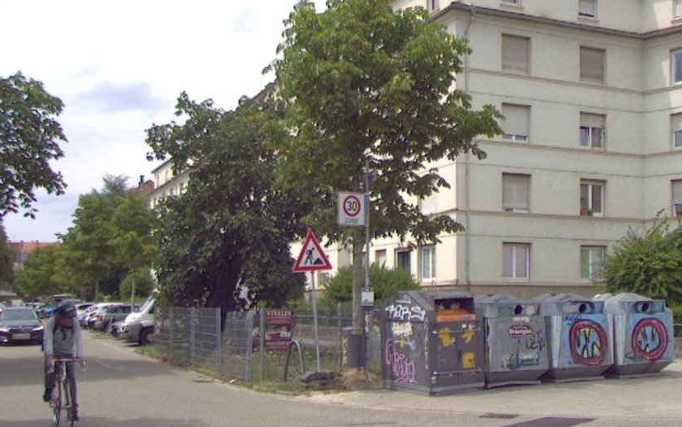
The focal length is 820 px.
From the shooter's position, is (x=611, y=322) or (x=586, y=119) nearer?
(x=611, y=322)

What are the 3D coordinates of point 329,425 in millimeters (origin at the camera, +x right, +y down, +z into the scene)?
(-153, 2586, 10185)

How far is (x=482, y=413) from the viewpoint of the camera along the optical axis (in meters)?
11.7

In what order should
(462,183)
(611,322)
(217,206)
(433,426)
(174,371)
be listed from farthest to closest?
(462,183)
(217,206)
(174,371)
(611,322)
(433,426)

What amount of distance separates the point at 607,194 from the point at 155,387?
28.8 meters

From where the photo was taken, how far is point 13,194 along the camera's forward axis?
23653 mm

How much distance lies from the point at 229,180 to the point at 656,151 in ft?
85.0

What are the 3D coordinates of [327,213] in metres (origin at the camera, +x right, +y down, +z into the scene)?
(-0.32, 0.00, 18.55)

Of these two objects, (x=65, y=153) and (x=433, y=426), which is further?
(x=65, y=153)

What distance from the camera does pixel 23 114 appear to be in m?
22.0

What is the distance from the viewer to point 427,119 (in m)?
15.9

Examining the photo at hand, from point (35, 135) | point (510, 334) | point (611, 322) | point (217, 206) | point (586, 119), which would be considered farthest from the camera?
point (586, 119)

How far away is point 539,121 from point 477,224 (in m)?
5.67

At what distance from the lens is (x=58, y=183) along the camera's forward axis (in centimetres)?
2343

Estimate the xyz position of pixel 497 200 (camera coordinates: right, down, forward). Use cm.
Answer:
(683, -50, 3629)

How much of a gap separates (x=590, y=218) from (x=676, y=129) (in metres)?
5.89

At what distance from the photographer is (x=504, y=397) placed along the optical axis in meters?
13.3

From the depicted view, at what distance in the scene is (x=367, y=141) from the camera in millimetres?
16362

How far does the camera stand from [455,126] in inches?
653

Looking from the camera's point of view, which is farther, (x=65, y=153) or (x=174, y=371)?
(x=65, y=153)

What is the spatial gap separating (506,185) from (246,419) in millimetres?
27537

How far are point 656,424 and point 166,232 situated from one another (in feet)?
58.5

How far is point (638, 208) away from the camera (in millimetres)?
39628
